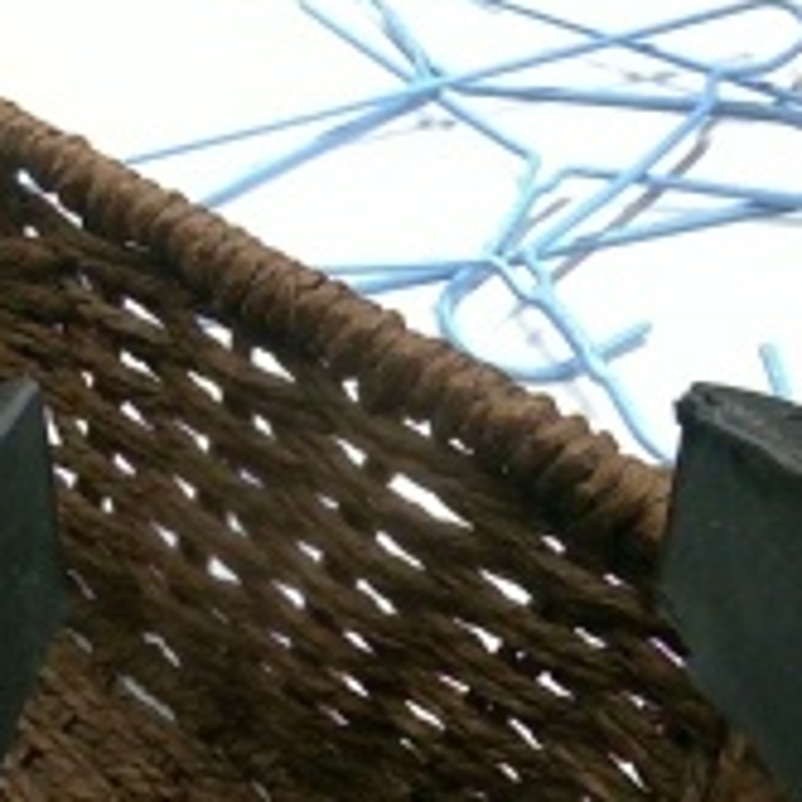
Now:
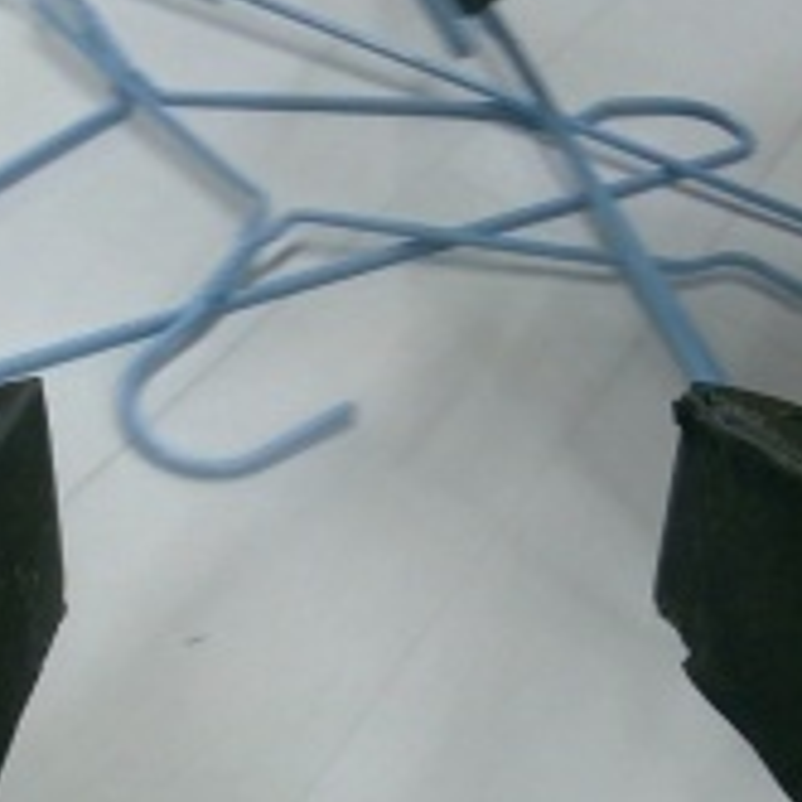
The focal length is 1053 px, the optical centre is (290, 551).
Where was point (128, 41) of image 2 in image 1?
[425, 40]
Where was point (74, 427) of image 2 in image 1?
hidden
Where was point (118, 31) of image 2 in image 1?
[415, 32]
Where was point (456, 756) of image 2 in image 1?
hidden
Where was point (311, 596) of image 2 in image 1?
hidden
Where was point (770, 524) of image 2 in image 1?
on the gripper
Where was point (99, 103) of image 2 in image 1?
[404, 88]
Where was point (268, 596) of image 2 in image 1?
hidden
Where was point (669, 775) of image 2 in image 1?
out of view
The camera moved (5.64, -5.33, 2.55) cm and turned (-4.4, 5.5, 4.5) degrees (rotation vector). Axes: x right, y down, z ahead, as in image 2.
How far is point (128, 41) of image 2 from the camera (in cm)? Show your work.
Match in image 1: (425, 40)
Lens distortion: small
With the camera's turn undone = (425, 40) rotated by (4.4, -5.5, -4.5) degrees = (282, -66)
Disparity in x = 282 - 128 = 154 px
Pixels from centre = 282 - 290 = -8 px
Depth = (focal length * move right - pixels from centre * move ahead) / disparity = (1053 * 5.64 - (-8) * 2.55) / 154 = (5938.92 - (-20.4)) / 154 = 5959.32 / 154 = 38.7 cm
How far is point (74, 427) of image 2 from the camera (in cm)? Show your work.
Match in image 1: hidden, so can't triangulate
Depth by eye ≈ 27.6 cm
